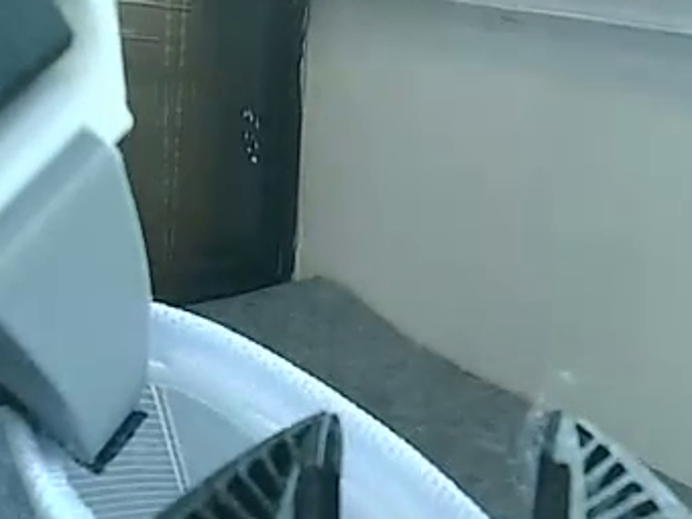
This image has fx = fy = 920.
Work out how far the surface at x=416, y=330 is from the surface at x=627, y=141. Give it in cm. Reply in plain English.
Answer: It comes to 23.4 cm.
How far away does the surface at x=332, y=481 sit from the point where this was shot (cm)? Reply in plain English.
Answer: That's 11.7 cm.
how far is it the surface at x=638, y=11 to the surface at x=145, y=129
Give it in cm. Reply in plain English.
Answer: Estimated: 40.0 cm.
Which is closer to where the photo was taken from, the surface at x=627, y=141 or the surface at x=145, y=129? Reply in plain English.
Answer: Should be the surface at x=627, y=141.
